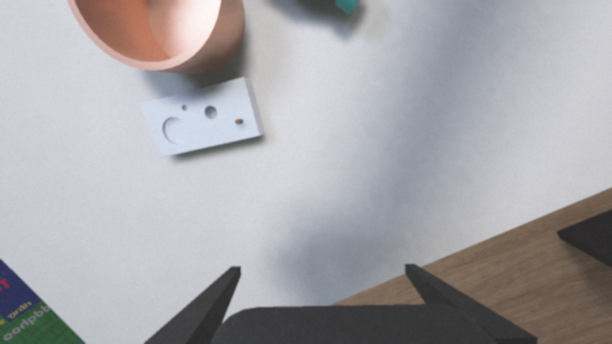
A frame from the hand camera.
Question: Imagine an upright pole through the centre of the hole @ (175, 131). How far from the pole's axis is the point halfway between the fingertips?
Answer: approximately 147 mm

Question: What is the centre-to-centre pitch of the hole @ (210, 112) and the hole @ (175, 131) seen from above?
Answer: approximately 39 mm

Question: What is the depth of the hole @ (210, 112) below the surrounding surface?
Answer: approximately 11 mm

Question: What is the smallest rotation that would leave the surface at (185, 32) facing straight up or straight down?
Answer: approximately 0 deg

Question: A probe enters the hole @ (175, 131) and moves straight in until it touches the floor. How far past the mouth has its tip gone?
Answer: approximately 4 mm

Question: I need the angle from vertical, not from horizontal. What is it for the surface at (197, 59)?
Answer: approximately 3 deg

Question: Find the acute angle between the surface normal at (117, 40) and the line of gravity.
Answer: approximately 86 deg

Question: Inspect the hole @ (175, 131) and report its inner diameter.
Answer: approximately 25 mm

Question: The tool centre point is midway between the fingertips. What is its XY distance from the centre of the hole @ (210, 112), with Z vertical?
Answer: approximately 124 mm

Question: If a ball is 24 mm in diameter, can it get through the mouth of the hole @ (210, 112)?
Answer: no

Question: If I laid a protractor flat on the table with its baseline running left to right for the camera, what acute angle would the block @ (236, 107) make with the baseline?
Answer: approximately 13 deg

